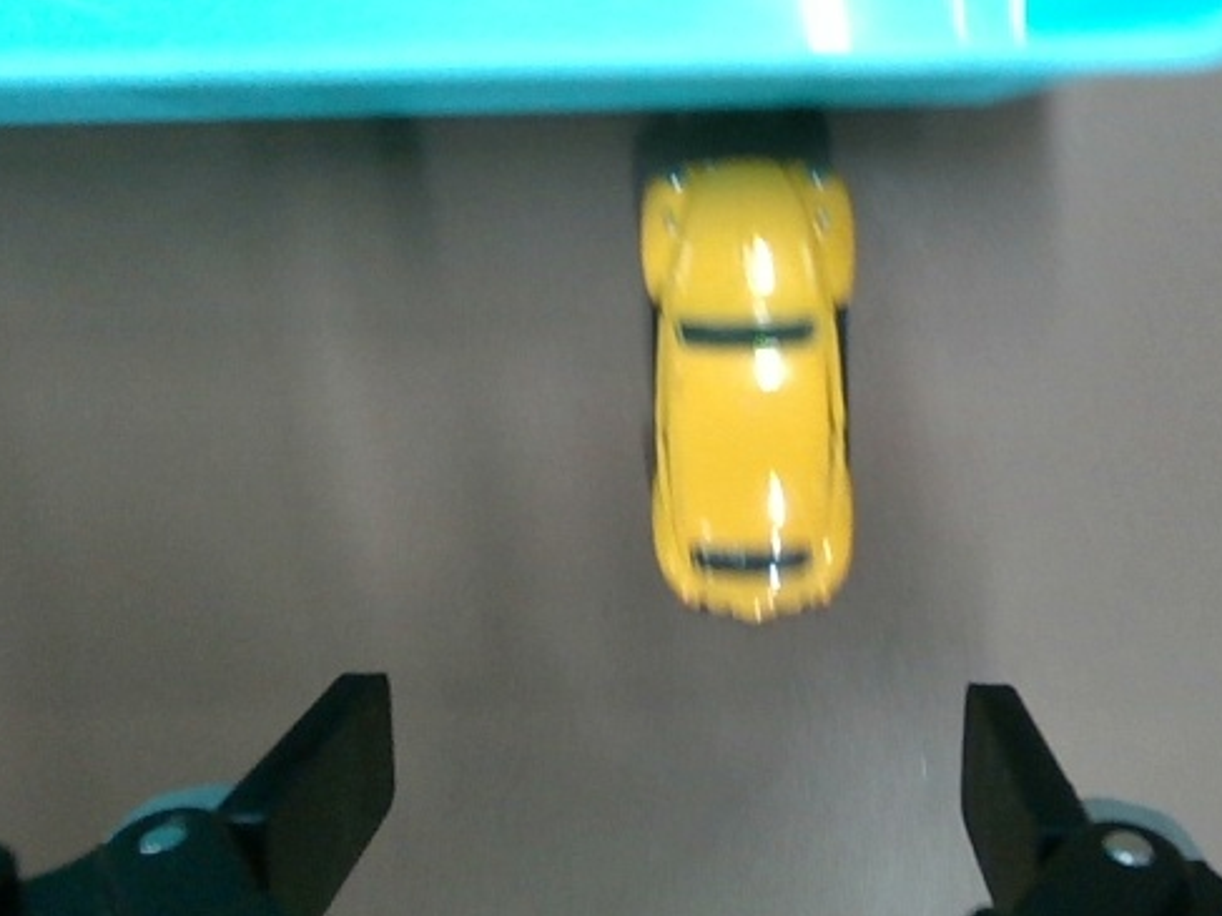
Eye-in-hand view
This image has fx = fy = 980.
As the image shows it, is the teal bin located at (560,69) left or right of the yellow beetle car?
Left.

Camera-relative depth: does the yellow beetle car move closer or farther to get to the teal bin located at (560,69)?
Closer.

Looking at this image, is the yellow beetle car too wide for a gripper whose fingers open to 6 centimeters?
No.

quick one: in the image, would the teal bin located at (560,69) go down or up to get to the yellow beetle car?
Down.

